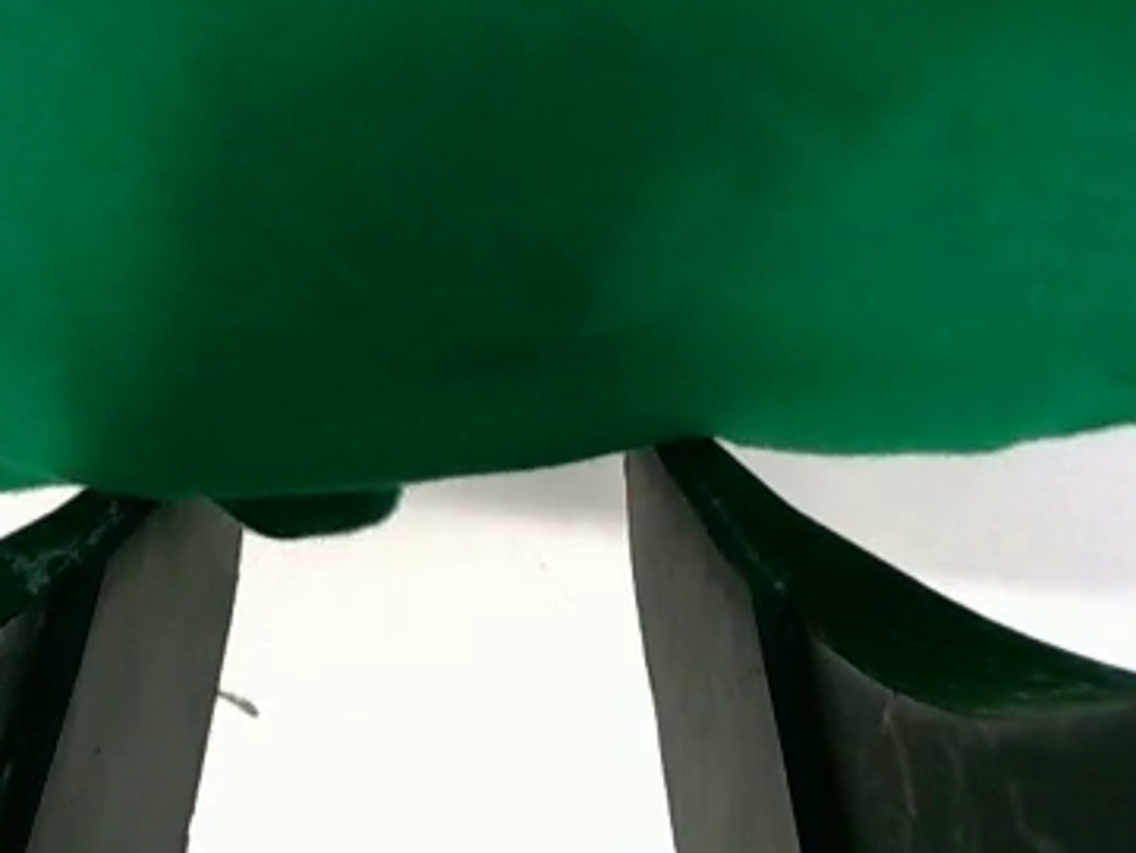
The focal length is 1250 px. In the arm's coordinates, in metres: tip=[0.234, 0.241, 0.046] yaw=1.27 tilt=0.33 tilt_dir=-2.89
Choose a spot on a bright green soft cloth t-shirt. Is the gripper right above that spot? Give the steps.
Bright green soft cloth t-shirt: at (231, 1)
Where the gripper would land: (457, 354)
Error right in the picture ≈ -0.015 m
Error up in the picture ≈ 0.057 m
Picture right, in the arm's axes = (cos(yaw), sin(yaw)) = (cos(1.27), sin(1.27)) = (0.296, 0.955)
Picture up, in the arm's axes = (-sin(yaw), cos(yaw)) = (-0.955, 0.296)
Move = error right * picture right + error up * picture up = -0.015 * (0.296, 0.955) + 0.057 * (-0.955, 0.296) = (-0.059, 0.003) m
New position = tip + move = (0.234, 0.241) + (-0.059, 0.003) = (0.175, 0.244) m
Distance to move = sqrt((-0.059)^2 + 0.003^2) = 0.059 m
Lined up (within 0.02 m)? 0.059 >= 0.02, so no
